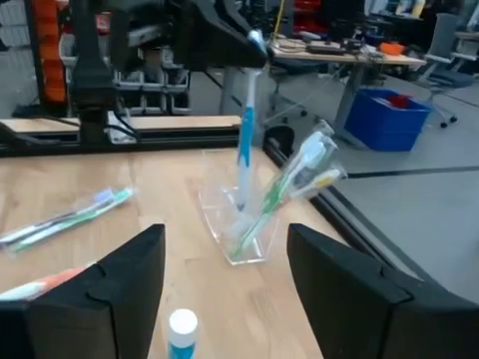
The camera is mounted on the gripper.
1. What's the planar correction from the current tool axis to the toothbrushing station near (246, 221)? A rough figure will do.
Shift 6 cm right and 14 cm down.
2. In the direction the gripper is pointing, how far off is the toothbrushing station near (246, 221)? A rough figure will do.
Looks like 27 cm.
